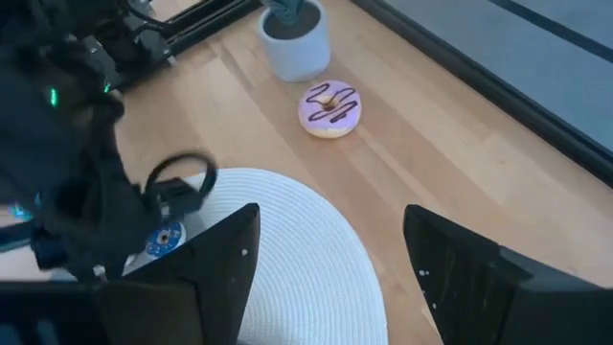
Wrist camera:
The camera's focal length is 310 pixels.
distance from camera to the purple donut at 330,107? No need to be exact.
40 cm.
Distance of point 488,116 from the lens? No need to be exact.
39 cm.
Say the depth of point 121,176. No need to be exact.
25 cm.
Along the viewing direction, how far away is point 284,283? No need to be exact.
34 cm.
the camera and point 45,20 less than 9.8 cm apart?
No.
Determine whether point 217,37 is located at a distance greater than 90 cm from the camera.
No.
